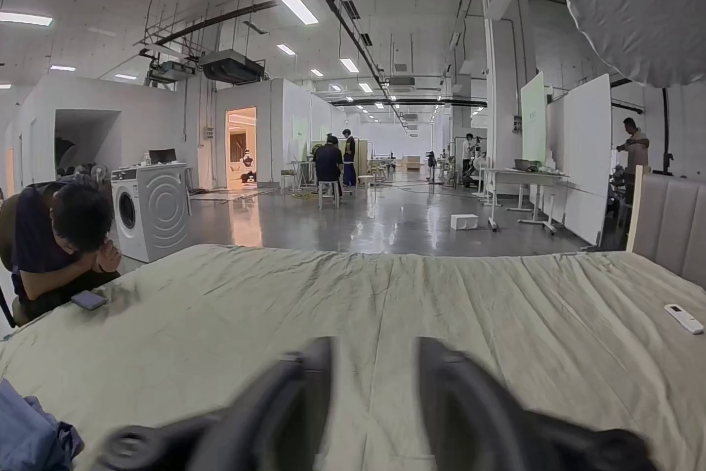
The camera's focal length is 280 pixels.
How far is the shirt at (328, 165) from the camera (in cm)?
448.8
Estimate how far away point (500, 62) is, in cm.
505.9
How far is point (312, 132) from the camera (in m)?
7.678
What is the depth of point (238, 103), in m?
6.650
